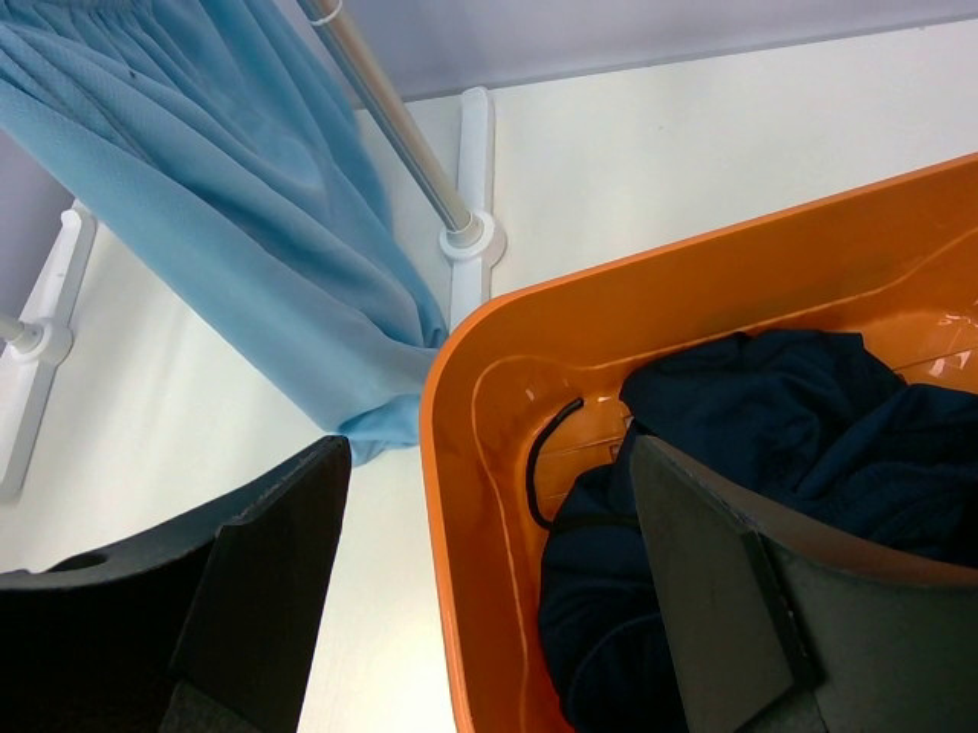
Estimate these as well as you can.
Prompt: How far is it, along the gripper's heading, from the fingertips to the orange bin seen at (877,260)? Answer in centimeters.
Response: Around 20.0 centimeters.

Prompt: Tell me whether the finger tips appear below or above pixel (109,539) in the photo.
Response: Above.

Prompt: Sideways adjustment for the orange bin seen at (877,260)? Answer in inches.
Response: Right 9.2 inches.

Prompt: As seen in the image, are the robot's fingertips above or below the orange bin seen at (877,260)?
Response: Below.

